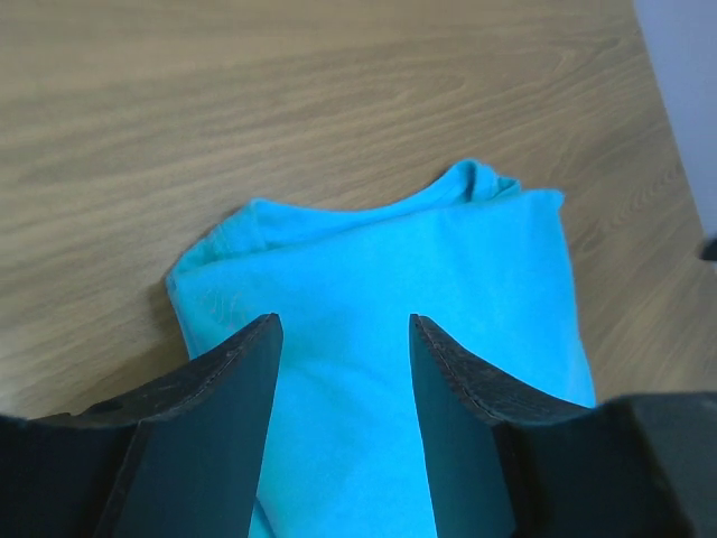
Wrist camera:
Query: The distance from the gripper fingertips to the cloth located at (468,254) is what?
1: 3.7 centimeters
2: 13.8 centimeters
3: 26.7 centimeters
4: 7.2 centimeters
Result: 2
